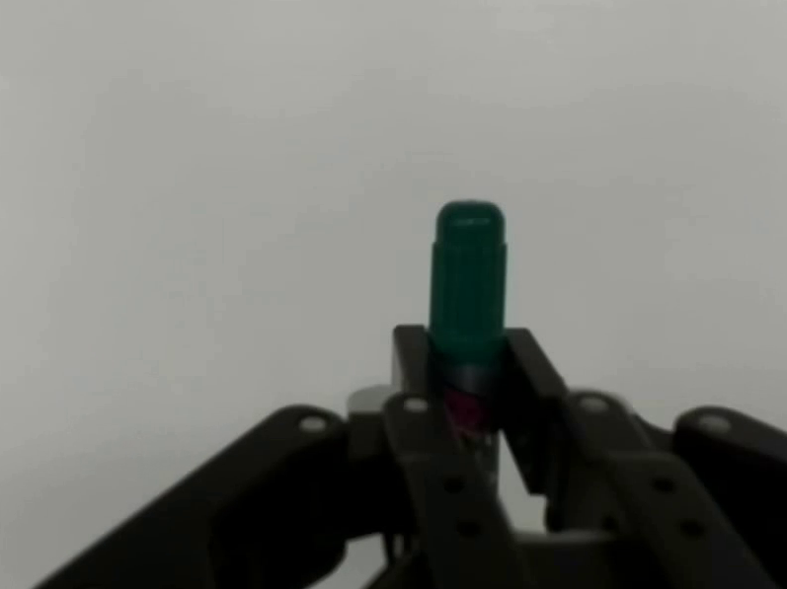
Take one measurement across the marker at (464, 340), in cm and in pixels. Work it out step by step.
Physical size ~ 1.6 cm
Endpoints: (430, 340), (503, 342)
Size in the image = sqrt((503 - 430)**2 + (342 - 340)**2) = 73 px
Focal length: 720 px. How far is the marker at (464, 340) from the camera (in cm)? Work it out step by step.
Distance from the camera = focal length * physical size / size in the image = 720 * 1.6 / 73 = 15.8 cm
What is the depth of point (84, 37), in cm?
30.9
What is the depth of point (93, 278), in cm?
31.7
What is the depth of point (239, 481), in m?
0.10
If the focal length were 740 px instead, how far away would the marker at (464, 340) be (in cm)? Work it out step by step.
Distance from the camera = focal length * physical size / size in the image = 740 * 1.6 / 73 = 16.2 cm
